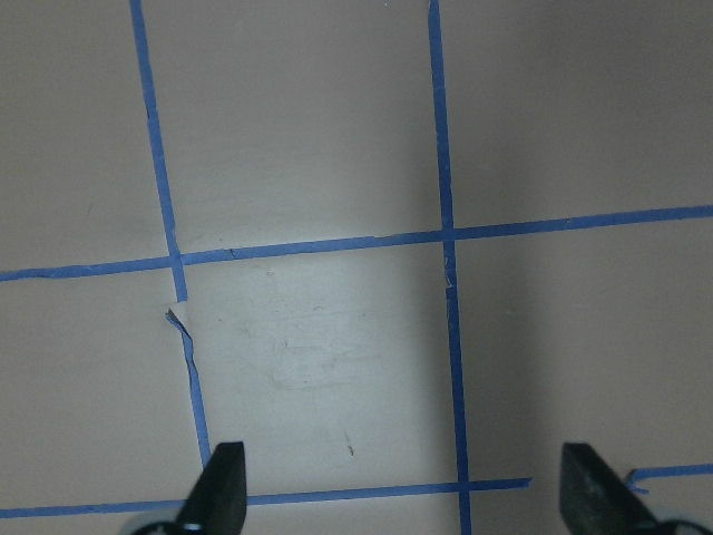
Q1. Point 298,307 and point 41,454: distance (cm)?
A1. 29.2 centimeters

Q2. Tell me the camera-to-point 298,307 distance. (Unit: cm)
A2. 46.0 centimeters

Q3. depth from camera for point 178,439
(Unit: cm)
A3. 48.7 centimeters

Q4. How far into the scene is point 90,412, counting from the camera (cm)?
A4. 48.5 centimeters

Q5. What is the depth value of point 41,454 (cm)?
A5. 49.4 centimeters

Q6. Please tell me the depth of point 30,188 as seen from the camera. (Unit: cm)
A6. 44.8 centimeters

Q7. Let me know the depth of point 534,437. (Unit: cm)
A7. 47.5 centimeters

